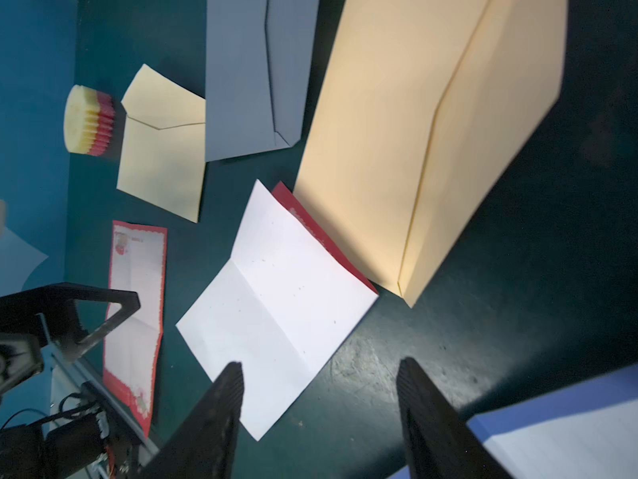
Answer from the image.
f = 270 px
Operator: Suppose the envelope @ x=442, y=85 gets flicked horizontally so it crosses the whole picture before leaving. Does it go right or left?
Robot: left
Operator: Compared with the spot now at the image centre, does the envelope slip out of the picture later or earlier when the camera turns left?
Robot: earlier
